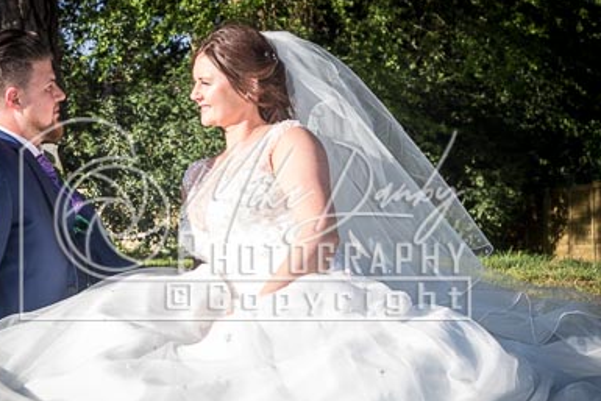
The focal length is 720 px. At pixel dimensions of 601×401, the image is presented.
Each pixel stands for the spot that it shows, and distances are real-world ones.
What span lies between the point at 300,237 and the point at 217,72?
3.59 feet

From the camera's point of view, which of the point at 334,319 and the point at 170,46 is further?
the point at 170,46

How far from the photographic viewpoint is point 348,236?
3.92 m

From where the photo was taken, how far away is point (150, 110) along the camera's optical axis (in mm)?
10183

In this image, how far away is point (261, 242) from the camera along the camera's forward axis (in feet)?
11.4

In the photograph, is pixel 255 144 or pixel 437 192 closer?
pixel 255 144

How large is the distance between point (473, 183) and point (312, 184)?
34.1 feet

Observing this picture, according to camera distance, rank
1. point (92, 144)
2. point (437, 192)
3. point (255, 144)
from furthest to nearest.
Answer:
1. point (92, 144)
2. point (437, 192)
3. point (255, 144)

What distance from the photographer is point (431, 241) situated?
14.0ft

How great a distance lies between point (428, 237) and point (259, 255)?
1.22 meters

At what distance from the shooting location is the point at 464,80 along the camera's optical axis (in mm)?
12329

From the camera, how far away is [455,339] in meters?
3.09

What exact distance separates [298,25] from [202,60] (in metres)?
7.42

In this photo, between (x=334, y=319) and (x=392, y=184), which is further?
(x=392, y=184)

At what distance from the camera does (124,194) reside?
937 centimetres

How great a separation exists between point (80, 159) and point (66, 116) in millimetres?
653

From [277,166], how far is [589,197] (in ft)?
35.0

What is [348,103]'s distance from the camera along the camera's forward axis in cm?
409

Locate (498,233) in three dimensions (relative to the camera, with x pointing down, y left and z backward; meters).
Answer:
(0.63, -3.76, -14.08)

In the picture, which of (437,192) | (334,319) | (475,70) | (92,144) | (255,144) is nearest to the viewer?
(334,319)

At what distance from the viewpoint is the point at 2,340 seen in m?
3.02

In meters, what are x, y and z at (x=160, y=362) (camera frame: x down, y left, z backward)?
(0.65, 0.56, -2.83)

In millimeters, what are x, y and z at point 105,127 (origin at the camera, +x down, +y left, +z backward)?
(-1039, 2757, -10073)
